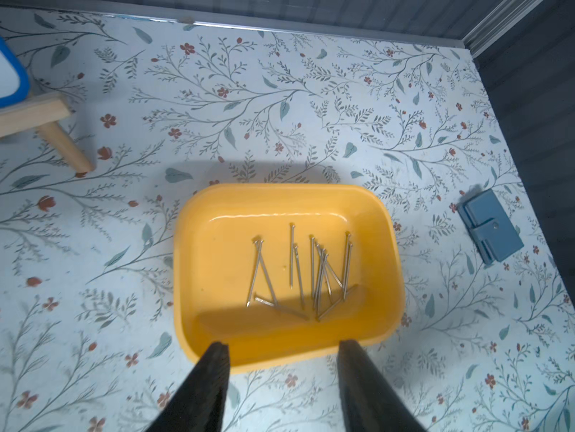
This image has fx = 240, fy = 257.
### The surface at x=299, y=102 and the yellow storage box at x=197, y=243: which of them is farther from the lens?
The surface at x=299, y=102 is the more distant one.

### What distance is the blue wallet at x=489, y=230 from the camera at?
The blue wallet at x=489, y=230 sits about 41.4 centimetres away.

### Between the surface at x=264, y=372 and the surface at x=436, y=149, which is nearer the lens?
The surface at x=264, y=372 sits closer.

